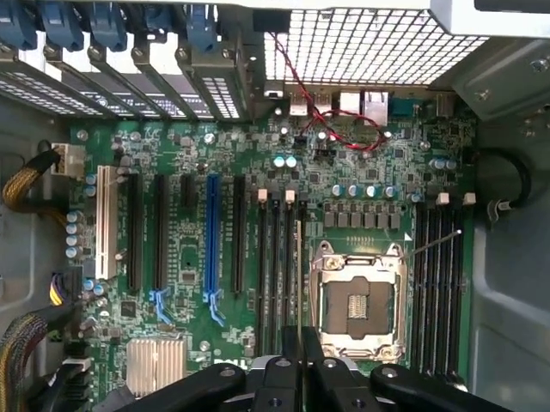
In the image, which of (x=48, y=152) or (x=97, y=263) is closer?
(x=48, y=152)

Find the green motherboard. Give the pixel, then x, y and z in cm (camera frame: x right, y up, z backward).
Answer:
(378,172), at (8.3, 3.0, -26.9)

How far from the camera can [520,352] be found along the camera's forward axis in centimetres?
21.9

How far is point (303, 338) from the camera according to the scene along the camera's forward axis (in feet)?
0.44

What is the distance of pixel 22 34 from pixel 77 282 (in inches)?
7.08

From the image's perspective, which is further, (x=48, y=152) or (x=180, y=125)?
(x=180, y=125)

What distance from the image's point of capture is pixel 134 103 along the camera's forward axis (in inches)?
9.04

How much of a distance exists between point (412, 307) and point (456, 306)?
3.3 centimetres

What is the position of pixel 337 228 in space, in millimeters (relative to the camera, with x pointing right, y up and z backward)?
(50, -15, -269)

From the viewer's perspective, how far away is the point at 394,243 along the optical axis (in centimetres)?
26.9

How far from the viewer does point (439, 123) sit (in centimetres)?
26.8

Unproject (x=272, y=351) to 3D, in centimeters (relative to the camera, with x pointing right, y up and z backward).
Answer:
(-0.1, -11.2, -26.8)

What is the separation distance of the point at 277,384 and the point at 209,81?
147 millimetres

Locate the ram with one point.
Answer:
(298,275)

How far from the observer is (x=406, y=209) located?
0.882 feet

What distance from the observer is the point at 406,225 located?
26.9 centimetres

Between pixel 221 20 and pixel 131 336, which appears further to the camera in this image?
pixel 131 336

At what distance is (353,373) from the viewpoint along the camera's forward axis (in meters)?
0.10

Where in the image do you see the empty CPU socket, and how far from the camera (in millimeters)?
(358, 296), 269 millimeters

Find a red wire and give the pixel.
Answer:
(335, 112)

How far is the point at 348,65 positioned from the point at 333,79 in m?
0.02
